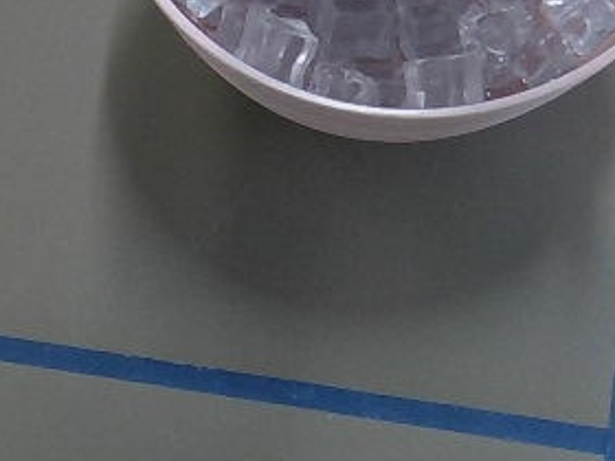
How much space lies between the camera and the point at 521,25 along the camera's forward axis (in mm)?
369

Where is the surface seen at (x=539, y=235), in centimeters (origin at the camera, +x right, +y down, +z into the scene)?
(9.0, 0.3, 40.5)

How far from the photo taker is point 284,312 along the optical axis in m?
0.40

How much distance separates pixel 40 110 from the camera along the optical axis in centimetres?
41.6

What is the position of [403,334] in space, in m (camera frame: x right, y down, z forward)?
(0.037, 0.040, 0.394)

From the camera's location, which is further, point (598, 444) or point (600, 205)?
point (600, 205)

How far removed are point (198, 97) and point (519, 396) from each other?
6.84 inches

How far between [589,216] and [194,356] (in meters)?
0.16

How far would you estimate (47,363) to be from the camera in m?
0.39

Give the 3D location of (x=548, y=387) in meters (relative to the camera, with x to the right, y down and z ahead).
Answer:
(0.092, 0.060, 0.390)

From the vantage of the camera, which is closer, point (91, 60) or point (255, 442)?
point (255, 442)

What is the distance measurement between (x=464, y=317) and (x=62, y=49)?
196mm

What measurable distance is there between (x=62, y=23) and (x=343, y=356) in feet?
0.59

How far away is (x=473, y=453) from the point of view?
15.06 inches

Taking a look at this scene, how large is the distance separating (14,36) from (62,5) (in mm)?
24

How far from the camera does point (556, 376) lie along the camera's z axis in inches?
15.39

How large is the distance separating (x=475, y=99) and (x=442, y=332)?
91 millimetres

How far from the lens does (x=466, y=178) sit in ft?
1.35

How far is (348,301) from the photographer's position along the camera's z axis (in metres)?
0.40

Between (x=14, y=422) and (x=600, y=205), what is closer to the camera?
(x=14, y=422)

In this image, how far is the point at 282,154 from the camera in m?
0.41
